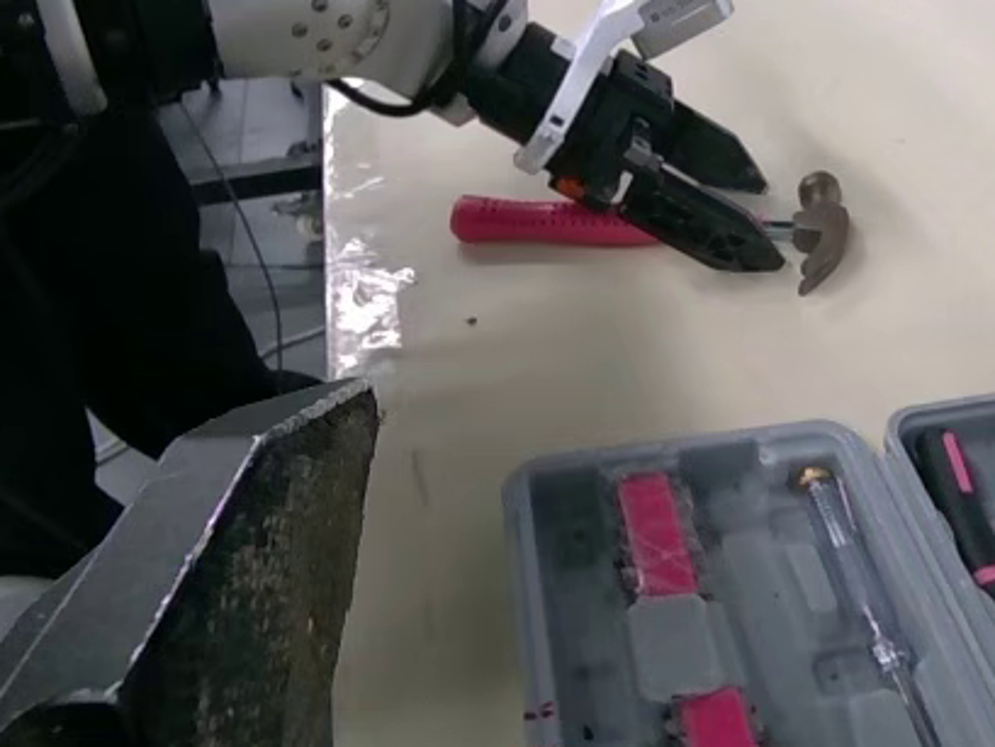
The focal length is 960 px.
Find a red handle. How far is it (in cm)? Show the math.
Pixel: (480, 217)
Endpoints: (451, 218), (626, 222)
Span in the image = sqrt((626 - 451)**2 + (222 - 218)**2) = 175 px
Actual span ~ 8.0 cm
Depth = focal length * actual span / span in the image = 960 * 8.0 / 175 = 43.9 cm
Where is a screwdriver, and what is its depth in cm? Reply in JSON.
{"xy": [816, 482], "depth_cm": 30.6}
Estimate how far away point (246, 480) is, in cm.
6.9
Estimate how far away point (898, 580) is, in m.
0.274
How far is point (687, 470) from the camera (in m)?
0.313
